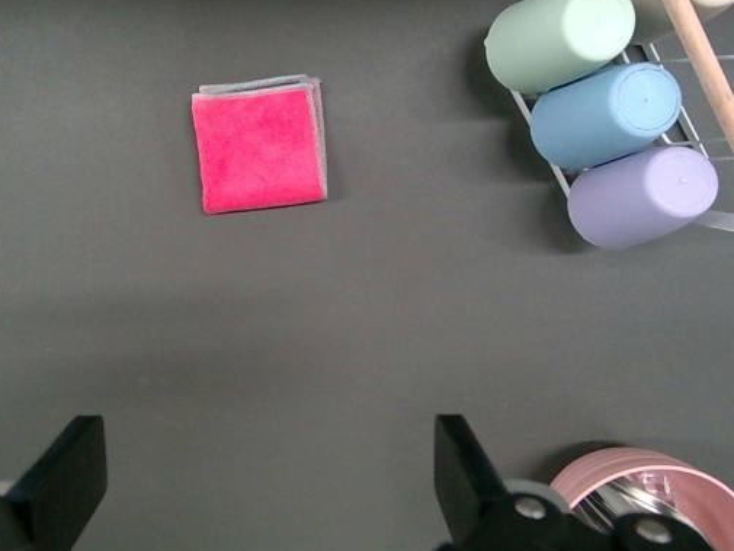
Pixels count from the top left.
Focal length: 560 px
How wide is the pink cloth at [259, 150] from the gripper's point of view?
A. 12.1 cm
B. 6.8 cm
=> A
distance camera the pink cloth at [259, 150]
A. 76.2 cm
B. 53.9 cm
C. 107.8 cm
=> B
